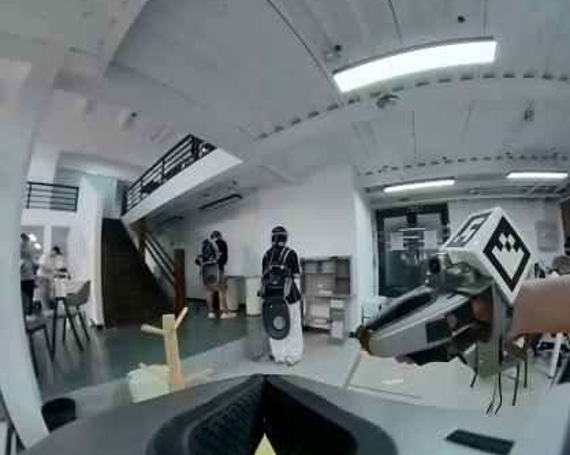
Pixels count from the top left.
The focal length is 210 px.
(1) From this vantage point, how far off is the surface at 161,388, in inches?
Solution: 39.5 in
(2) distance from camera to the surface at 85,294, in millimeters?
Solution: 1601 mm
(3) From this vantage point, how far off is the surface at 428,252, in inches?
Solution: 187.1 in
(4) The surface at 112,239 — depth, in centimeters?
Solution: 449.5 cm
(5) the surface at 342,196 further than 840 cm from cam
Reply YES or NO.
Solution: NO
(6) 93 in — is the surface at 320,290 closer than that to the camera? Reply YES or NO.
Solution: NO
